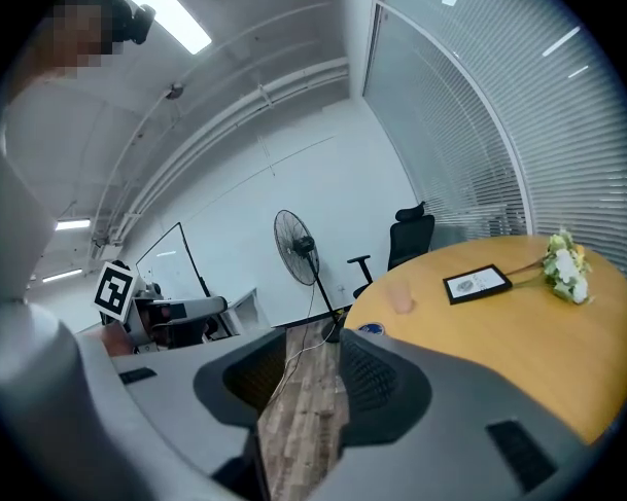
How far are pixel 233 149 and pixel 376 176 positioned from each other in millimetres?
1917

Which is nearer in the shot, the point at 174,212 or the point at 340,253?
the point at 340,253

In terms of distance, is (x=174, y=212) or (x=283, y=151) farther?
(x=174, y=212)

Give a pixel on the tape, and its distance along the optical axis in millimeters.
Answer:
(372, 328), 398 millimeters

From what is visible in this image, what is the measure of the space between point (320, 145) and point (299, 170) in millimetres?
392

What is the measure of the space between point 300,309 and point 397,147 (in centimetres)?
216.0

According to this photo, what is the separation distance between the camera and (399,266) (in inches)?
31.50

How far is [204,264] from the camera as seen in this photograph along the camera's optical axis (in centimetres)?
210.4

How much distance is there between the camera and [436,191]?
1029 millimetres

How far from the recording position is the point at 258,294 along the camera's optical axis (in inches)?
79.56

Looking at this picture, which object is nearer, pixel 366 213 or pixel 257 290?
pixel 366 213

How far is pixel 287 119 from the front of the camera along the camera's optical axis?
1649 mm

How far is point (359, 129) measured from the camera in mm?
1491

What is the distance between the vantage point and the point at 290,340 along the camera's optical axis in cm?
173.5

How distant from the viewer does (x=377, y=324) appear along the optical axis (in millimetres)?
387

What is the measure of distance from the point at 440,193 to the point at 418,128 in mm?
531

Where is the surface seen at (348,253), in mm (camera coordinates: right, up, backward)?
(402, -35, -1753)

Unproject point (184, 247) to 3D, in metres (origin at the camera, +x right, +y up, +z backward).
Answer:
(-1.210, 0.036, -1.208)
